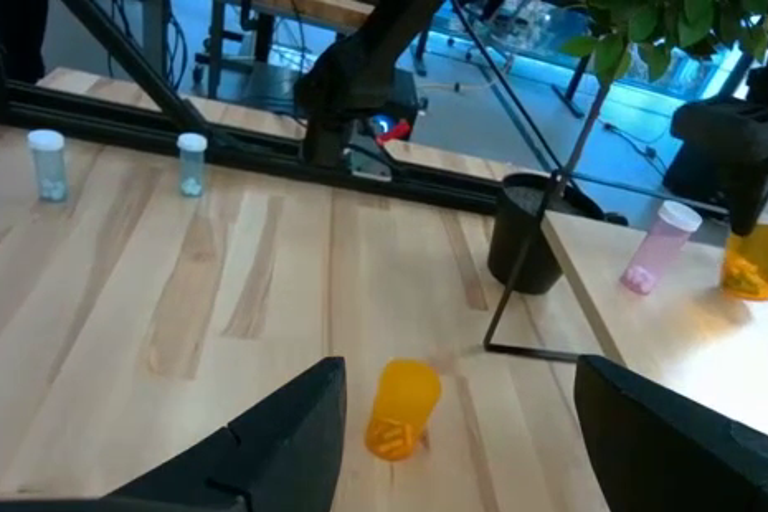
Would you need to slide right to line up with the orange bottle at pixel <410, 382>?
Nope.
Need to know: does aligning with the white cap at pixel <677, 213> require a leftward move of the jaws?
Nope.
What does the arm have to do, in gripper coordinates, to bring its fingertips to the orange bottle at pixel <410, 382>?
Left by 19 millimetres, down by 129 millimetres, forward by 224 millimetres.
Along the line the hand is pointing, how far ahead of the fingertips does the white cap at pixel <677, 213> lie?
243 millimetres.
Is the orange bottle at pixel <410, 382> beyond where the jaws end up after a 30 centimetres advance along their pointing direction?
Nope.
